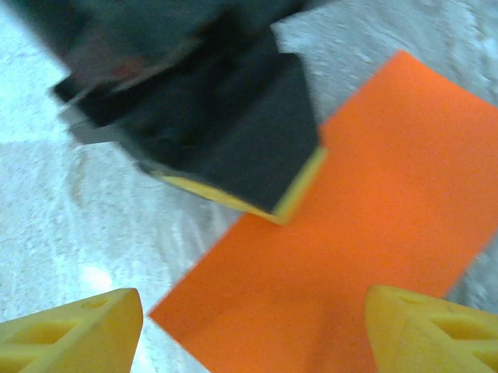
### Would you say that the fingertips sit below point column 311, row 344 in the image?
no

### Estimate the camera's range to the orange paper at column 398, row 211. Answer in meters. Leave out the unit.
0.155

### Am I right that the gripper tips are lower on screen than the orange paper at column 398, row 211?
yes

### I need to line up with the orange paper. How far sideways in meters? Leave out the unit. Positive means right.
+0.076

